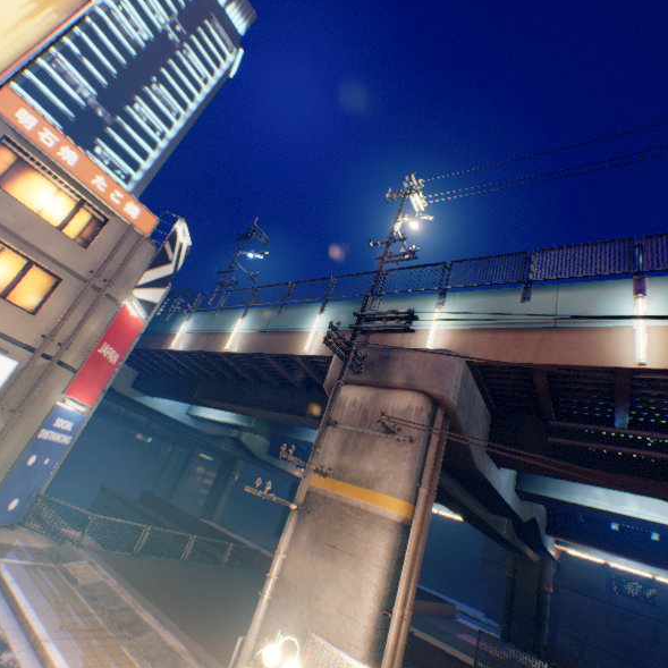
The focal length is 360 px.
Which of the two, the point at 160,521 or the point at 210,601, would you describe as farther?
the point at 160,521

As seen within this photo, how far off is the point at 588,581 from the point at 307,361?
1621 inches

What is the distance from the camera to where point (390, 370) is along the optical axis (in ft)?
35.4

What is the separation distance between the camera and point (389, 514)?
28.5 feet

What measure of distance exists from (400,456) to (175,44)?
58.3 m

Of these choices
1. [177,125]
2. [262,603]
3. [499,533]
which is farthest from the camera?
[177,125]

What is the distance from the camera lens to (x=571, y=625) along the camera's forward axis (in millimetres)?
35281

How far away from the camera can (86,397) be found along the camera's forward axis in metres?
14.6

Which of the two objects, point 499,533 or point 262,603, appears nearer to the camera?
point 262,603

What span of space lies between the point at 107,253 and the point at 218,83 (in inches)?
1952

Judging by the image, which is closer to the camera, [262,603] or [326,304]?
[262,603]

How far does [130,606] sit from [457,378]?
1108 centimetres

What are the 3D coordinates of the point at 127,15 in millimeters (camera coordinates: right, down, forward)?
(-23530, -36164, 41513)

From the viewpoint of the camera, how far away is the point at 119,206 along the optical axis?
561 inches

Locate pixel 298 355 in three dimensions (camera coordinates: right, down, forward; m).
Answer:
(-1.44, 0.89, 14.63)

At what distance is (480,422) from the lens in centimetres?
1180

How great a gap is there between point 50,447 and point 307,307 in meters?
11.4

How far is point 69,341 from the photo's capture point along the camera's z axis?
1259 centimetres

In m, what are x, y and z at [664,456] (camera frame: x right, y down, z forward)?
(8.62, 3.22, 9.67)

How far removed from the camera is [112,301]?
1411cm

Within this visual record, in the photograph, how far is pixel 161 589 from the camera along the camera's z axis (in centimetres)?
1199

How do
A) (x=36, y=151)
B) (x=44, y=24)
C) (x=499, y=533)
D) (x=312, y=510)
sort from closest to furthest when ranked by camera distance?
(x=44, y=24), (x=312, y=510), (x=36, y=151), (x=499, y=533)

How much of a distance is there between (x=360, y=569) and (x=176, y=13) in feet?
207
